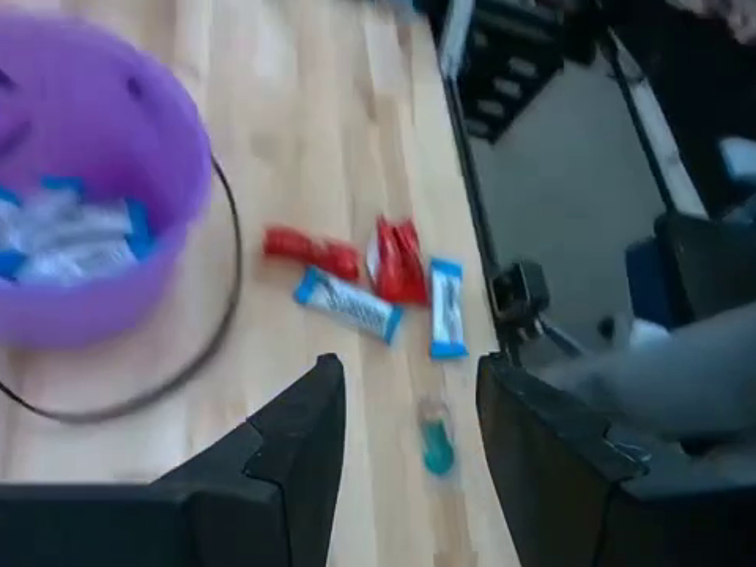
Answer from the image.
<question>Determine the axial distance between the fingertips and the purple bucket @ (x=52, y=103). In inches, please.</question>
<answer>10.1 in more.</answer>
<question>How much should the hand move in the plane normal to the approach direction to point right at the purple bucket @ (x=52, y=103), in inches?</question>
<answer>Move the gripper 8.5 in to the left and 2.2 in up.</answer>
